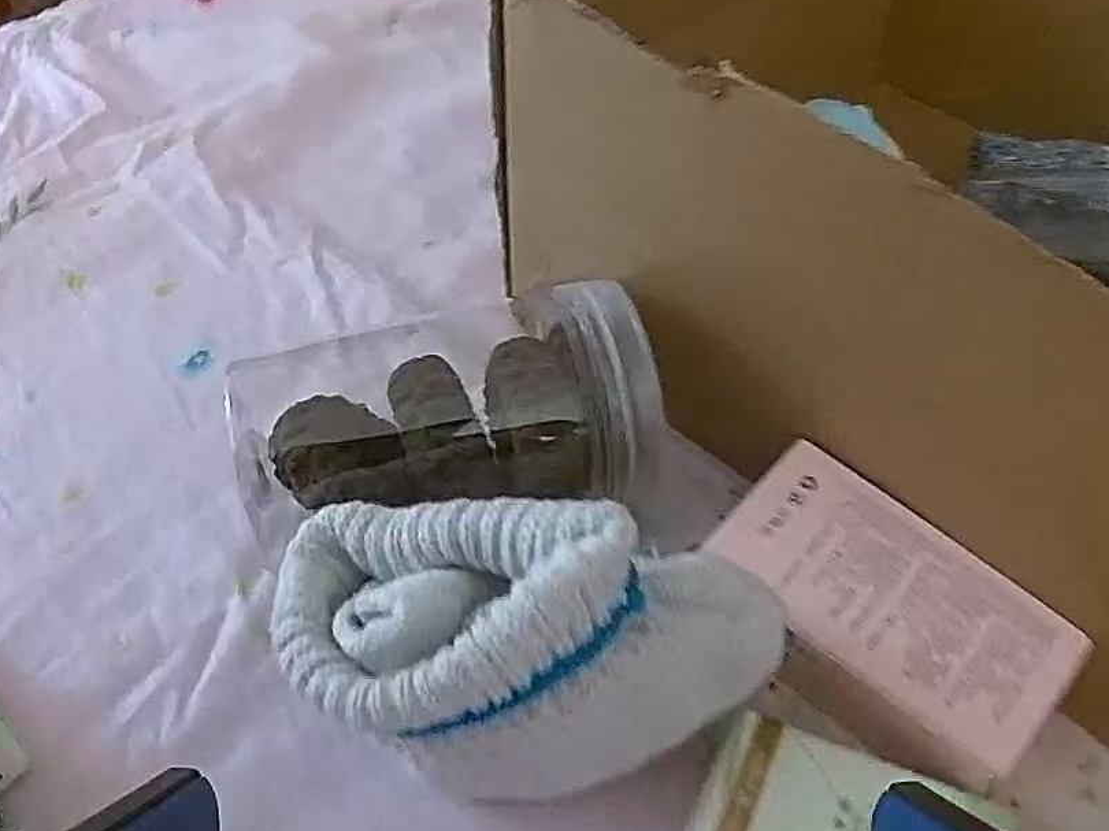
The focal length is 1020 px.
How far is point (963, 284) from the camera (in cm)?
16.0
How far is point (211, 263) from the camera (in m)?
0.303
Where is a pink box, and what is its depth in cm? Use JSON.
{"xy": [913, 645], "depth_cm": 19.4}
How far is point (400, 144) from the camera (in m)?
0.338
